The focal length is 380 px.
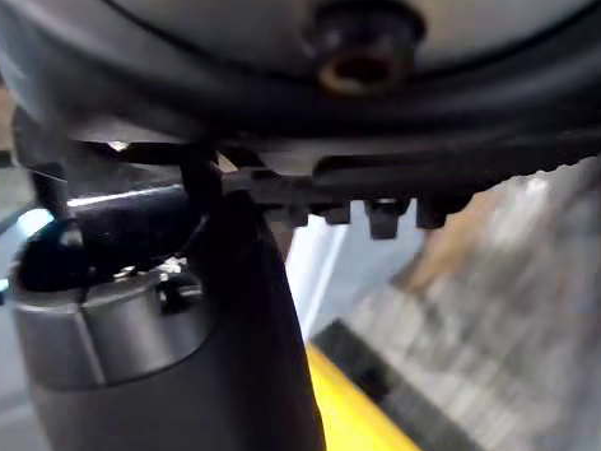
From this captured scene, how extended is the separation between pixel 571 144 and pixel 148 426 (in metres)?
0.08

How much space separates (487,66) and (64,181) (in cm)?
6.7

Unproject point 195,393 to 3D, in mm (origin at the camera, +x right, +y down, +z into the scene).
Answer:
(-16, 26, 57)

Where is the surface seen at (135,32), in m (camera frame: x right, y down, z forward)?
(-0.020, -0.024, 0.051)

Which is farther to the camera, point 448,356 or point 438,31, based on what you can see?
point 448,356

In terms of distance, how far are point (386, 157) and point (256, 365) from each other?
4.2 cm

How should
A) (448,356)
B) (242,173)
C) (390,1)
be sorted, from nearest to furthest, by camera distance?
(390,1) → (242,173) → (448,356)

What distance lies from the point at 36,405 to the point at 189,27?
6.3cm

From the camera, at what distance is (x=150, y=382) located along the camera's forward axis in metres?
0.06

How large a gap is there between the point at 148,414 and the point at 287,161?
46 mm

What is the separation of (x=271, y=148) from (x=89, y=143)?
3.0 cm

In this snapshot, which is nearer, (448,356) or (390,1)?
(390,1)

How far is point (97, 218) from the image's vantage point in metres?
0.06

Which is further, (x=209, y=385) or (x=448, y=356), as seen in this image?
(x=448, y=356)

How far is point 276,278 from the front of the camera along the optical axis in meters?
0.08

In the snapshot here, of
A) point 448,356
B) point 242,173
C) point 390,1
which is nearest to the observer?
point 390,1

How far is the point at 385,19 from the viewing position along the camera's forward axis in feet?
0.16

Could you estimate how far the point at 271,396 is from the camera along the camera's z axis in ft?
0.22

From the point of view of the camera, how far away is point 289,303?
8.0 cm

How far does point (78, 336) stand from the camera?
0.181 ft

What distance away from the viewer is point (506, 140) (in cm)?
6.2

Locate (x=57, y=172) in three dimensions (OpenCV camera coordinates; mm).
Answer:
(-42, -9, 69)

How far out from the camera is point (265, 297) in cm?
7.1
